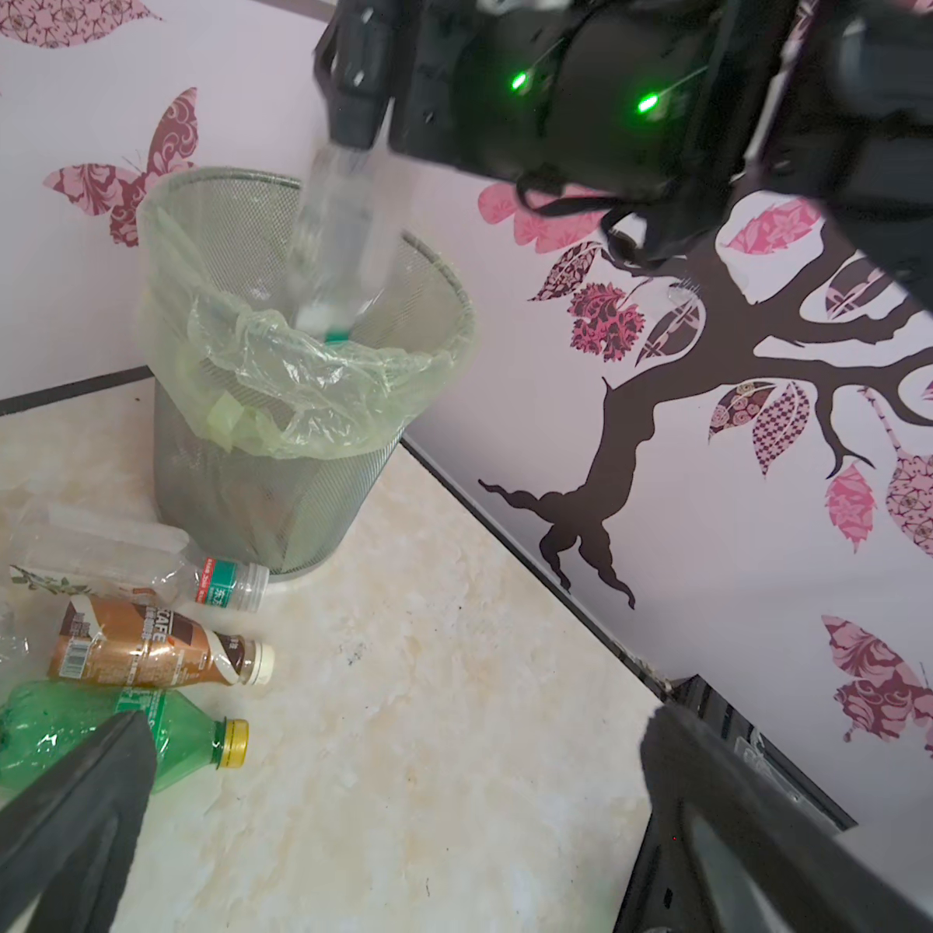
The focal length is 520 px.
Moving left or right — which one takes the gripper away from the green bottle at <46, 717>? Right
Does a 280 millimetres forward stroke of the gripper carry the fingertips past the green bottle at <46, 717>? Yes
